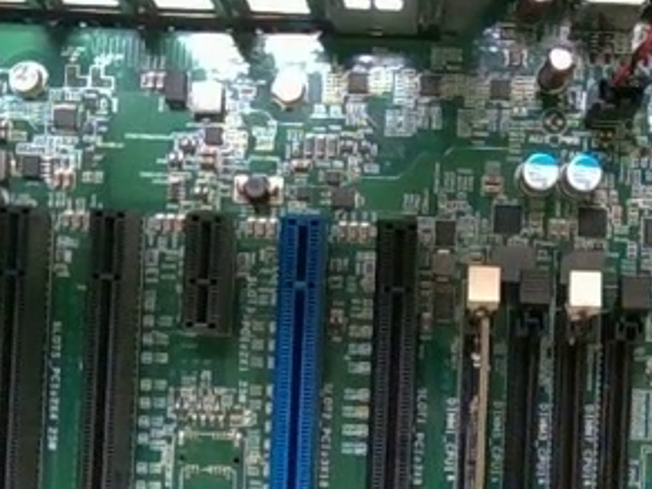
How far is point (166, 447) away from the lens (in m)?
0.20

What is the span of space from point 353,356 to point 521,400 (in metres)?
0.04

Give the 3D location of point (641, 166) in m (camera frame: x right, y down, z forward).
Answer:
(0.071, -0.017, 0.193)

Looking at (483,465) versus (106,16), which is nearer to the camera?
(483,465)

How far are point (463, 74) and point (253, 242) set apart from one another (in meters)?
0.06

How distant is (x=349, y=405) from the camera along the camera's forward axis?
0.632 ft

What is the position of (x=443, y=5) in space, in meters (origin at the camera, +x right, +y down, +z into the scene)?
(0.026, -0.051, 0.196)

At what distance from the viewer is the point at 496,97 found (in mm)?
198

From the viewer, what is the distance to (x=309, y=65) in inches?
8.03

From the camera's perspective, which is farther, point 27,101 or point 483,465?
point 27,101

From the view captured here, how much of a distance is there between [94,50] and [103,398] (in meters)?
0.08

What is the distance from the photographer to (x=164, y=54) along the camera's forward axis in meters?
0.21

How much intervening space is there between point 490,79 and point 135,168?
0.08 metres

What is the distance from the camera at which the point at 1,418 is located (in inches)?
7.51

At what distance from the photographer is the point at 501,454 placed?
7.33 inches

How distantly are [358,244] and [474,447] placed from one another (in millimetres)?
52

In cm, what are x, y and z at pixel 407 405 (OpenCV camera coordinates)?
(1.8, 3.4, 18.4)

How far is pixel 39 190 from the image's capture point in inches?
8.09

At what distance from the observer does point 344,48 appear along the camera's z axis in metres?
0.20

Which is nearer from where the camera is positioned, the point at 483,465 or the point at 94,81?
the point at 483,465

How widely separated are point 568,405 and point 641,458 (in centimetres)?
2.1
